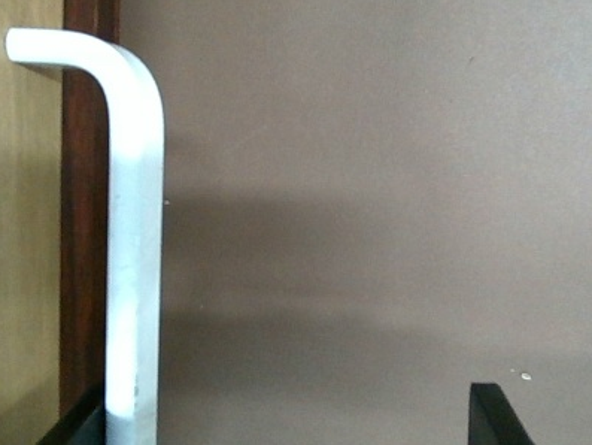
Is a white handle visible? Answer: yes
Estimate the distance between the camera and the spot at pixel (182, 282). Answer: 297 mm
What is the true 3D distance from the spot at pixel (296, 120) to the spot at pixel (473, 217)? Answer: 94 mm
